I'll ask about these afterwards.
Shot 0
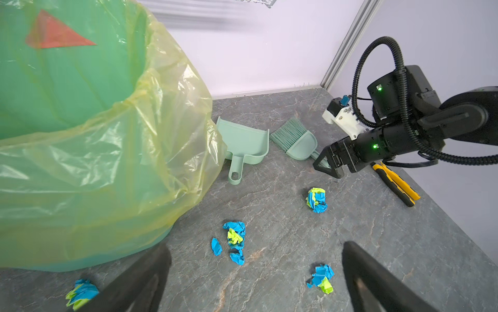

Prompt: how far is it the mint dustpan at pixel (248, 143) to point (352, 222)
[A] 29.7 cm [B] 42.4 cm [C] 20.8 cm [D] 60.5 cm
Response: A

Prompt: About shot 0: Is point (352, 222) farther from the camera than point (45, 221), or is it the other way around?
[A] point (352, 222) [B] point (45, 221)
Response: A

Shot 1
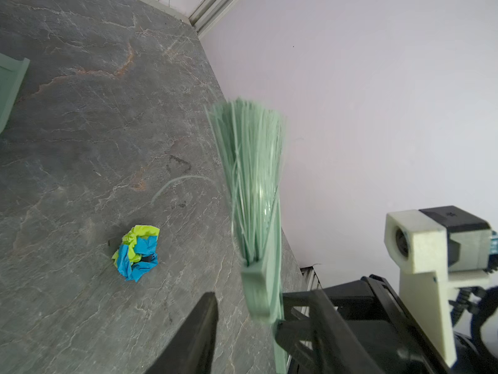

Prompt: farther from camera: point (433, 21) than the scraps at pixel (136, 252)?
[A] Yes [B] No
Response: A

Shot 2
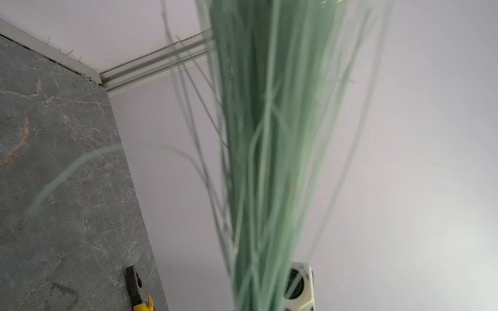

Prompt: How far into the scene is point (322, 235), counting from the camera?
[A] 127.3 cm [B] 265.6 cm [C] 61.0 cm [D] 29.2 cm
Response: C

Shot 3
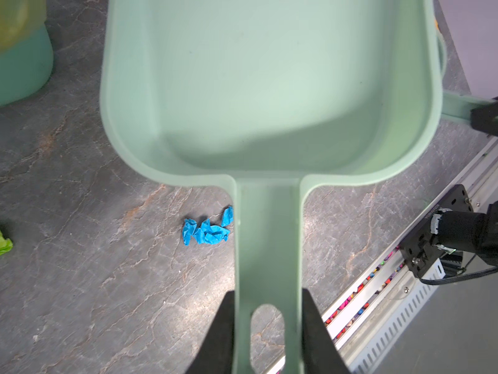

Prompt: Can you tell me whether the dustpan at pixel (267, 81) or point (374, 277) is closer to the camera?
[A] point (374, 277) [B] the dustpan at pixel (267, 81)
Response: B

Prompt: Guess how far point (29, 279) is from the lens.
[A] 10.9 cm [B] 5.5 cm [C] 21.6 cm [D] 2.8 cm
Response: C

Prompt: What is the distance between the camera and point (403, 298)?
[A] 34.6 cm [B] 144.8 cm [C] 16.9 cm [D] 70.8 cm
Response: A

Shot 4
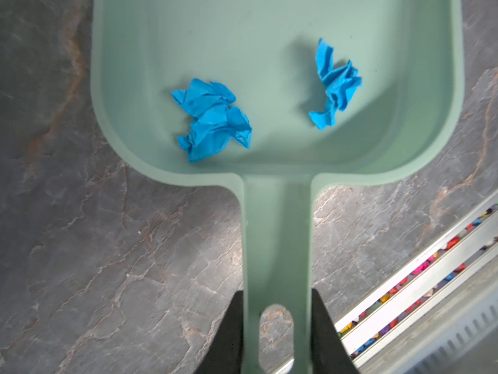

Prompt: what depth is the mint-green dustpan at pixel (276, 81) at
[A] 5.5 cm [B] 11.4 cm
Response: B

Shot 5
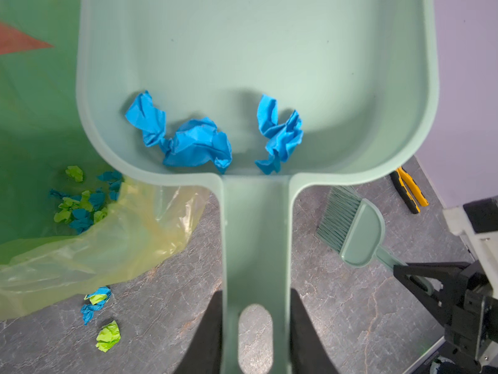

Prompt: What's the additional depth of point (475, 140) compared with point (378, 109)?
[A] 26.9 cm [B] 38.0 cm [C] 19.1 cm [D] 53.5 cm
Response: B

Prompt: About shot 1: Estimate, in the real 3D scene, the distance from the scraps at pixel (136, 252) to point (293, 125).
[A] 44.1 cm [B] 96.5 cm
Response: A

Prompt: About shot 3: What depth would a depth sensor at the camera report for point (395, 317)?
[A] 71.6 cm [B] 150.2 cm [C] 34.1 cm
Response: C

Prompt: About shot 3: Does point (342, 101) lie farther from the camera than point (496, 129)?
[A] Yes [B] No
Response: B

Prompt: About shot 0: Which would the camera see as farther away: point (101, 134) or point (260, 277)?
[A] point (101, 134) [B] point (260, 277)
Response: B

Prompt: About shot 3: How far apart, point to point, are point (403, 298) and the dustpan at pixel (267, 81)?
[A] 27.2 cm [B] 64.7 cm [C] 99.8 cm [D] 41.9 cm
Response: D

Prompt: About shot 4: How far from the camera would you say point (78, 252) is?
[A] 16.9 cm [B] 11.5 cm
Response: A

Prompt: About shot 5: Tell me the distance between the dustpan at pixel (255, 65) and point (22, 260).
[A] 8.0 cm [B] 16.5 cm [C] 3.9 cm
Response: B

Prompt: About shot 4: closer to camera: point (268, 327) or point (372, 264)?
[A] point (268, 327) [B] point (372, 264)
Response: A

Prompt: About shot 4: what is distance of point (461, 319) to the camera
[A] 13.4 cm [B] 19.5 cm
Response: B

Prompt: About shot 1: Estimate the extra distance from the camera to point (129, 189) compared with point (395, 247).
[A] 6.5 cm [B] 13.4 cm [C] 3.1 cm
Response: B

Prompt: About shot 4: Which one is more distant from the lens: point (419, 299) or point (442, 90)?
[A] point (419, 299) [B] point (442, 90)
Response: A

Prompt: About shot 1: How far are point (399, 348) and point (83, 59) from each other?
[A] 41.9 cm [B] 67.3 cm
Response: A

